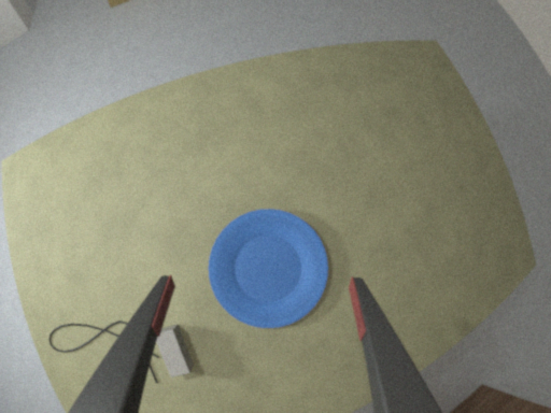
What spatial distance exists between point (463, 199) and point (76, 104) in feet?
5.586

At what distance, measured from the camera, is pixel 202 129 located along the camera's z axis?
45.6 cm

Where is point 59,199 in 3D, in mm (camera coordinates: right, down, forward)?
(-387, -13, 396)

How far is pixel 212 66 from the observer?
130.8 cm

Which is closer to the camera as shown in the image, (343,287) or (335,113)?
(343,287)

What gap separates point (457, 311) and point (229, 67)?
2.192 ft

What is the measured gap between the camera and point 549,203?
1.526 metres

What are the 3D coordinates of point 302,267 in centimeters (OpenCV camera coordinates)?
(4.3, 9.5, 42.8)

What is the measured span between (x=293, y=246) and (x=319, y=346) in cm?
17.2

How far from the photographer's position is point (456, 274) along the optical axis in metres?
0.469

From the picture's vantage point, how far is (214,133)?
45.7 centimetres

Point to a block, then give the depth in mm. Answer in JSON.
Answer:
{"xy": [174, 351], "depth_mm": 345}

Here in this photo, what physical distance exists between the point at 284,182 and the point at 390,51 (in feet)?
1.437

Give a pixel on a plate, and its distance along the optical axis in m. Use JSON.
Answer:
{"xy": [268, 268], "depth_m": 0.422}

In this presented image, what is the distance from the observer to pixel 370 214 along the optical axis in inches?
18.38

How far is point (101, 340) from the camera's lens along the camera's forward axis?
1.187 ft

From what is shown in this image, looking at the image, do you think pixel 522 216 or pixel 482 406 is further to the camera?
pixel 482 406

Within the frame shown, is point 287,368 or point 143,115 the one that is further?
point 143,115

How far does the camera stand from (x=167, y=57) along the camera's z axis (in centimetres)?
128.7
